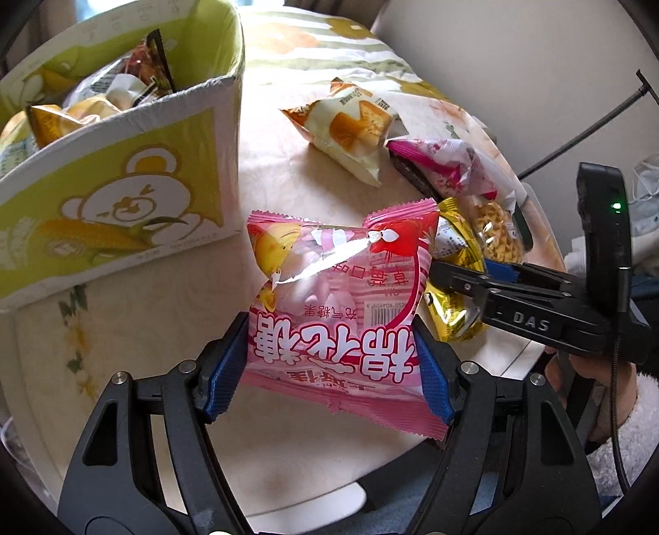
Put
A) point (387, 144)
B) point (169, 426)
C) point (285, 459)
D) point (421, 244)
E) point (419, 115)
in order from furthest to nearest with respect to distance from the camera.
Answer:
point (419, 115) → point (387, 144) → point (285, 459) → point (421, 244) → point (169, 426)

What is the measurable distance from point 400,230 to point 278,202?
12.1cm

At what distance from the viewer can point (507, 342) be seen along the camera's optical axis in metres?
0.21

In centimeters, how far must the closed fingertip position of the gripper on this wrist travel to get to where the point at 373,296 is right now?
4.5

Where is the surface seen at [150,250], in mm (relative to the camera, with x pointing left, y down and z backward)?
(114, -1, -133)

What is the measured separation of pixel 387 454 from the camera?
0.478ft

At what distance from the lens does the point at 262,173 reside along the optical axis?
0.665ft

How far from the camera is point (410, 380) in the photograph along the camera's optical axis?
87 millimetres

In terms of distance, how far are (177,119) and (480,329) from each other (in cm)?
24.1

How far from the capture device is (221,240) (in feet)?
0.57

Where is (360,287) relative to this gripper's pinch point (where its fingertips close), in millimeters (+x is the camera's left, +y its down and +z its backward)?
(-12, -22, 36)

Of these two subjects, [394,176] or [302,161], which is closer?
[302,161]

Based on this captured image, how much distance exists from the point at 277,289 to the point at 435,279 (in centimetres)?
12.2

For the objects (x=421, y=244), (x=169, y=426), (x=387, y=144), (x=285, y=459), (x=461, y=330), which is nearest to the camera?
(x=169, y=426)

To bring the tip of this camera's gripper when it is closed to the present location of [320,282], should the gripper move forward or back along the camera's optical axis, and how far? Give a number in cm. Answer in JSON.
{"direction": "back", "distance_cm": 3.4}

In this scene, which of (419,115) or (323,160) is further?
(419,115)

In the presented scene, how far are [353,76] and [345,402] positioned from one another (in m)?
0.77

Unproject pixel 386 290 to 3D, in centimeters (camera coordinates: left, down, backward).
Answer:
(-2.1, 1.5, -9.3)

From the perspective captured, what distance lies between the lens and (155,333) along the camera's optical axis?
13.6cm

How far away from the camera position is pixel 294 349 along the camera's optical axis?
0.301 feet

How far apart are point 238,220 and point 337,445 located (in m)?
0.17

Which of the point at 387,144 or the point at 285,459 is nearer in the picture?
the point at 285,459

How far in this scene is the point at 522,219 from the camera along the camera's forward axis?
0.29 metres

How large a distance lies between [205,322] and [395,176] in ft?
0.71

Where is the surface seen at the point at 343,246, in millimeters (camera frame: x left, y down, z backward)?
(-6, -2, -103)

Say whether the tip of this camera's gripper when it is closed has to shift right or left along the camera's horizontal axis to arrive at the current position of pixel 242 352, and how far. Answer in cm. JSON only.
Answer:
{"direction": "left", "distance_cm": 3.4}

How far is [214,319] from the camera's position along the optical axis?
0.15m
